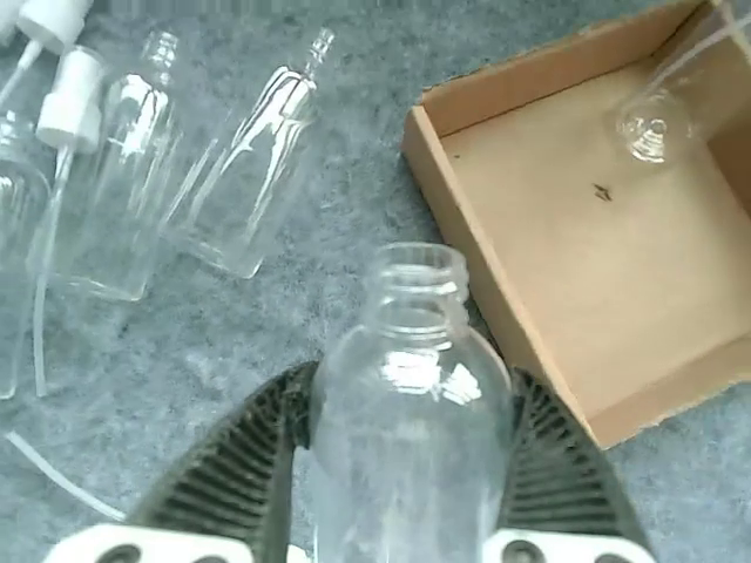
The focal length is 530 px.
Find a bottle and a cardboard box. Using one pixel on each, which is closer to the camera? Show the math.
Bottle: pixel (411, 404), depth: about 11.1 cm
Cardboard box: pixel (618, 298), depth: about 24.9 cm
Compare the depths: 11.1 < 24.9
Answer: bottle
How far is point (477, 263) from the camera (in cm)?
21.4
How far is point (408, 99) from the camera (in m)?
0.262
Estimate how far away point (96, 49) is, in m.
0.251
